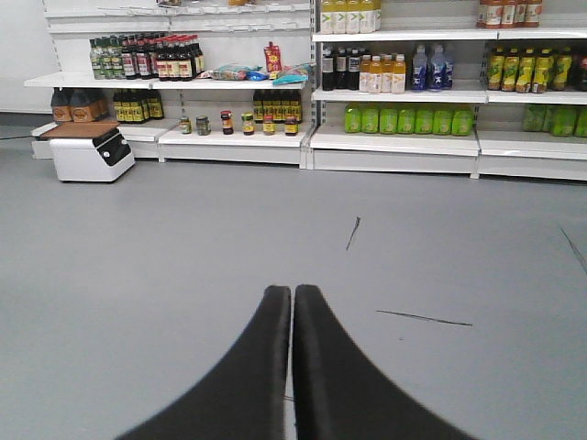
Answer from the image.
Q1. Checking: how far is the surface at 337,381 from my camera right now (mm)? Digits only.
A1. 74

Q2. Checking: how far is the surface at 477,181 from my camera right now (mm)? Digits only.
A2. 2385

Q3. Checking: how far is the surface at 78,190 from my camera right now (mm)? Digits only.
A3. 2531

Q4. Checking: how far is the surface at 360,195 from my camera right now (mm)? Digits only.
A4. 2306

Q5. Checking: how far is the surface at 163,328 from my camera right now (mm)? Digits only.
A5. 1489

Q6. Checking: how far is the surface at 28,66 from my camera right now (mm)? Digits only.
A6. 3250

